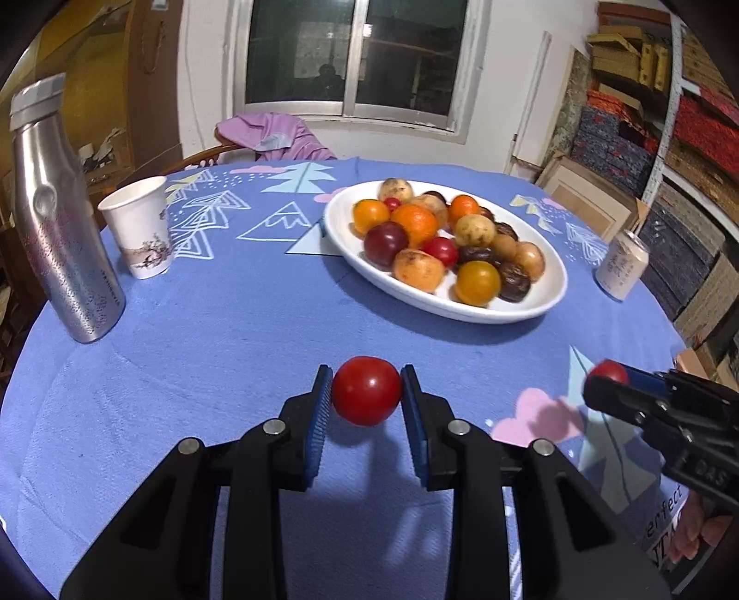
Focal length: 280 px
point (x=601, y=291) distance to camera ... 11.8 inches
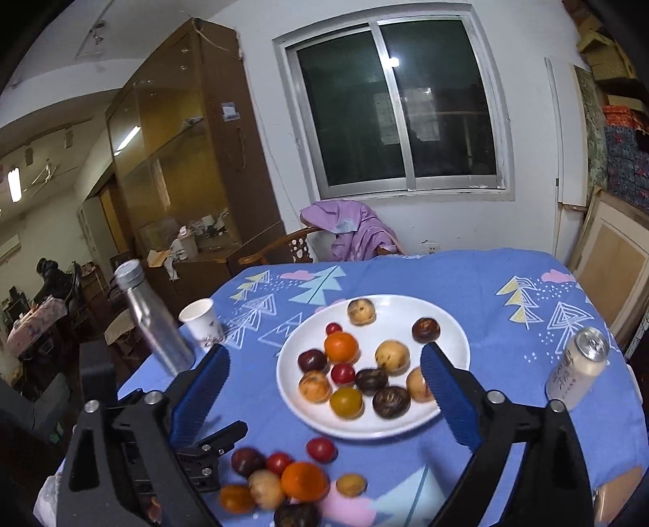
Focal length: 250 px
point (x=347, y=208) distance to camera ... 43.8 inches
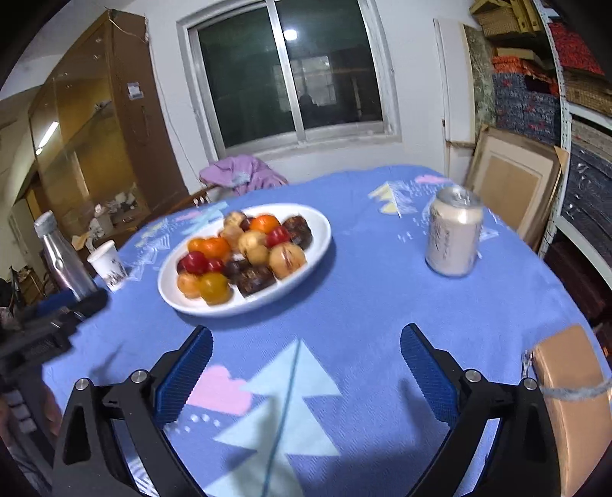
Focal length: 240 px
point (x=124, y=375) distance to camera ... 7.9 inches
